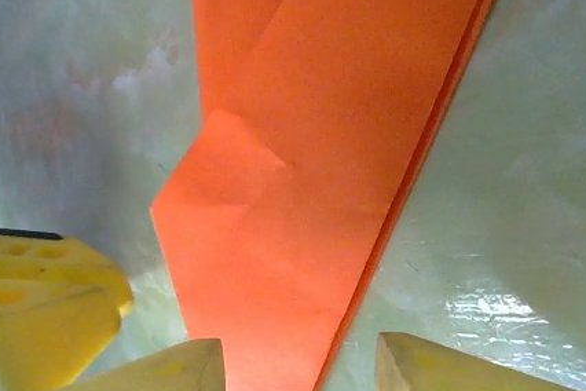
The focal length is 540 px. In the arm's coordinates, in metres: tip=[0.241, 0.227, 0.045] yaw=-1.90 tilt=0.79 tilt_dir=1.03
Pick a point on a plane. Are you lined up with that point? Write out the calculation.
Plane: pixel (328, 167)
Spot straight below the gripper: (408, 286)
Error right in the picture ~ -0.016 m
Error up in the picture ~ 0.025 m
Picture right, in the arm's axes = (cos(yaw), sin(yaw)) = (cos(-1.90), sin(-1.90)) = (-0.323, -0.946)
Picture up, in the arm's axes = (-sin(yaw), cos(yaw)) = (0.946, -0.323)
Move = error right * picture right + error up * picture up = -0.016 * (-0.323, -0.946) + 0.025 * (0.946, -0.323) = (0.029, 0.007) m
Target = tip + move = (0.241, 0.227) + (0.029, 0.007) = (0.270, 0.234) m
Distance to move = sqrt(0.029**2 + 0.007**2) = 0.030 m
Lined up (within 0.02 m)? 0.030 >= 0.02, so no
